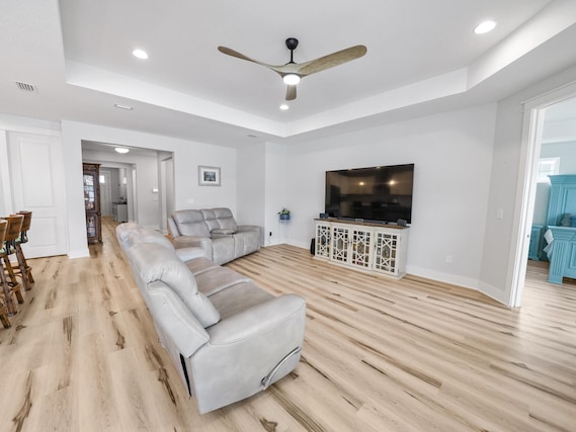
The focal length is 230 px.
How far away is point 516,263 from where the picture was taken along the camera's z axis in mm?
2598

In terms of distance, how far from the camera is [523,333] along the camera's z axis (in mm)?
2148

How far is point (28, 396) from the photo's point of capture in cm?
146

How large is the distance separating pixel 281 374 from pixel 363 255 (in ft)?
8.80

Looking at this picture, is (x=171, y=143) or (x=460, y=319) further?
(x=171, y=143)

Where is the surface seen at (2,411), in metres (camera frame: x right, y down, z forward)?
(-1.65, 1.13, 1.36)

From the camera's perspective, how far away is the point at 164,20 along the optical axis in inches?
78.6

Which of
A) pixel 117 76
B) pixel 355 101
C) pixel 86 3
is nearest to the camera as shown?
pixel 86 3

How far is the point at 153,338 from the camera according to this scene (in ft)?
6.76

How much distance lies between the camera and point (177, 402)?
4.75 ft

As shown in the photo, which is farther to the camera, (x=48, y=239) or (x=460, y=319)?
(x=48, y=239)

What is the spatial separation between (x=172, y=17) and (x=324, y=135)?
10.5 ft

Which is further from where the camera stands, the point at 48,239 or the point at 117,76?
the point at 48,239

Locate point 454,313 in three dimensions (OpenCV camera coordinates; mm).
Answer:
(1830, 1073, 2511)

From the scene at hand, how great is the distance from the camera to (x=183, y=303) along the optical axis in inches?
49.3

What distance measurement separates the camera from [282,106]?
12.7 feet

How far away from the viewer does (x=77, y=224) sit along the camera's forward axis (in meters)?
4.33

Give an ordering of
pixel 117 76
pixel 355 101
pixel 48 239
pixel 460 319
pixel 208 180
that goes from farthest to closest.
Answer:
pixel 208 180 → pixel 48 239 → pixel 355 101 → pixel 117 76 → pixel 460 319

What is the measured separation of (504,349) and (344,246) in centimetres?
243

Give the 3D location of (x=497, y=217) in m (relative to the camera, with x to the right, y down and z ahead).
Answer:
(2.64, 0.02, 2.86)

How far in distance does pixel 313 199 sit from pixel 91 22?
415cm

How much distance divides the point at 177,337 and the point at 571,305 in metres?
4.26

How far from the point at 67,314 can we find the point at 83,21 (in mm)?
2769
